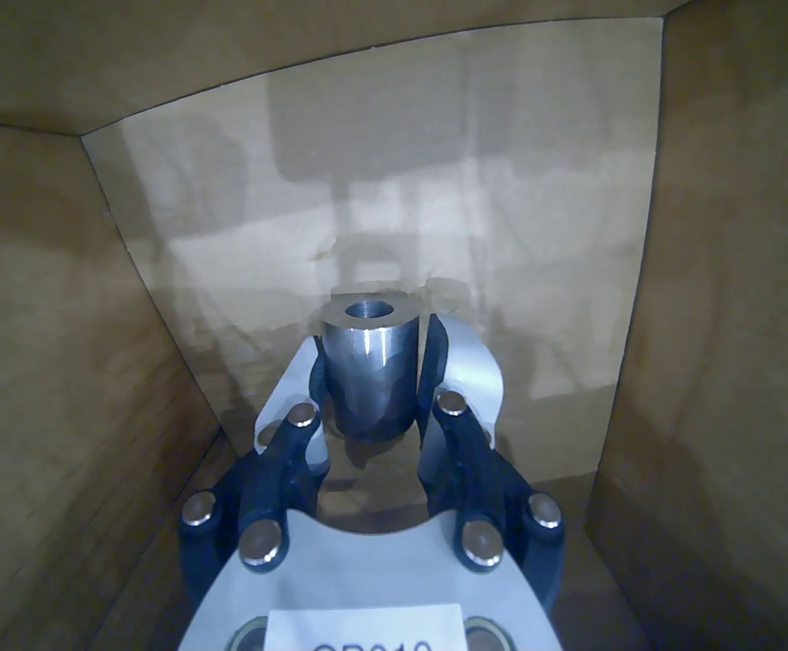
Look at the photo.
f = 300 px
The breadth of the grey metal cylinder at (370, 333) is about 3 cm.
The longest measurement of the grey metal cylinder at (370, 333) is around 6 cm.
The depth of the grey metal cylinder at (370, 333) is 10 cm.
